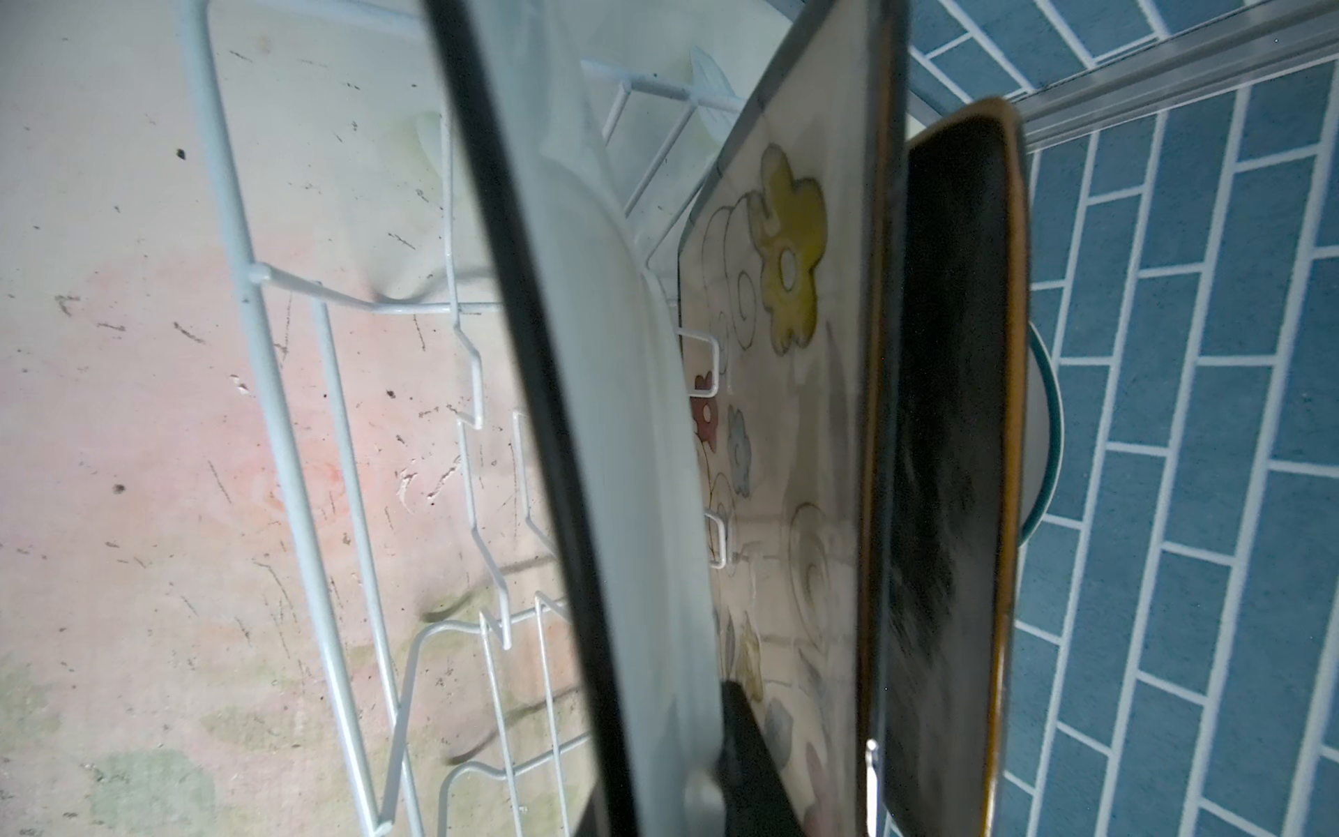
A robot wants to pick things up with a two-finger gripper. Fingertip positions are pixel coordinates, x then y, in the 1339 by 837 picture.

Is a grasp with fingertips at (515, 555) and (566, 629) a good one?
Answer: No

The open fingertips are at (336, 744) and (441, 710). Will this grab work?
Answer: Yes

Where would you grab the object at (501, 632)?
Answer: [[368, 665], [551, 596]]

